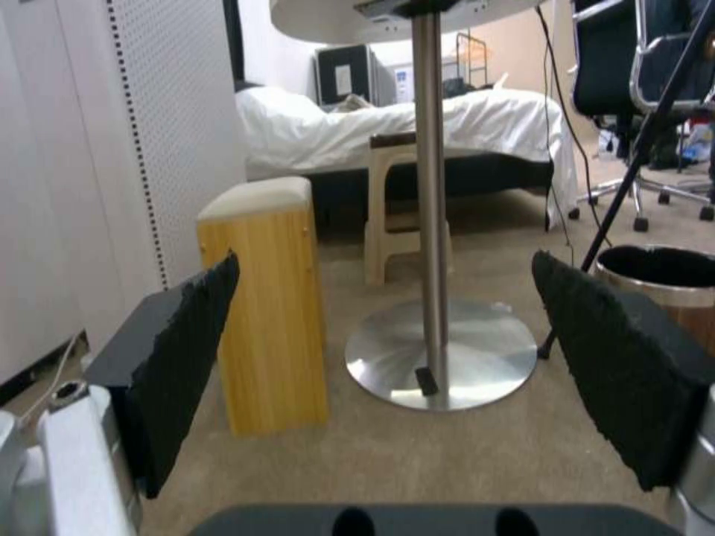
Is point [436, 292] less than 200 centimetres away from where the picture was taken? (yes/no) Yes.
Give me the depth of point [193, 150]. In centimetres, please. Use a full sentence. Point [193, 150] has a depth from the camera of 105 centimetres.
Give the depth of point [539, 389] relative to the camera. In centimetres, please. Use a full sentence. Seen from the camera, point [539, 389] lies at a depth of 85 centimetres.
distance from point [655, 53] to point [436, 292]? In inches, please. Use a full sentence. Point [436, 292] lies at a distance from point [655, 53] of about 57 inches.
